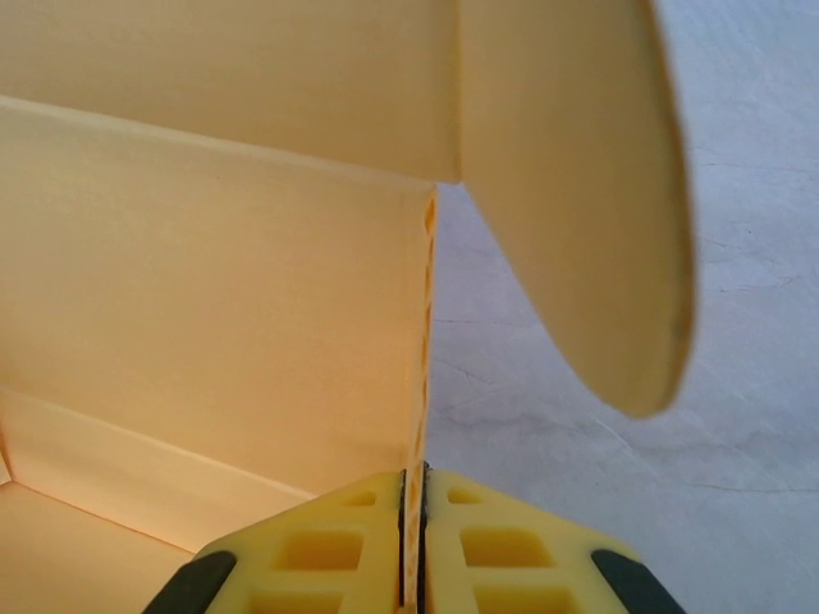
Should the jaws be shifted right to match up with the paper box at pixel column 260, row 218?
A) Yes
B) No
B
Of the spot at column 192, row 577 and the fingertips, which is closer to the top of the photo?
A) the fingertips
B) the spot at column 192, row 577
A
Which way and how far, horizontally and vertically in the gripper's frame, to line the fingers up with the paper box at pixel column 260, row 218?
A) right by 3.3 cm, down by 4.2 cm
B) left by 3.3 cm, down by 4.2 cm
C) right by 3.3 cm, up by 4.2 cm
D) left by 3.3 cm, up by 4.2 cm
D
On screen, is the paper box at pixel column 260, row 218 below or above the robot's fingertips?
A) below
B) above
B
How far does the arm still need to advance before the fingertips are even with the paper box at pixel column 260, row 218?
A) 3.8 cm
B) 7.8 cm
A
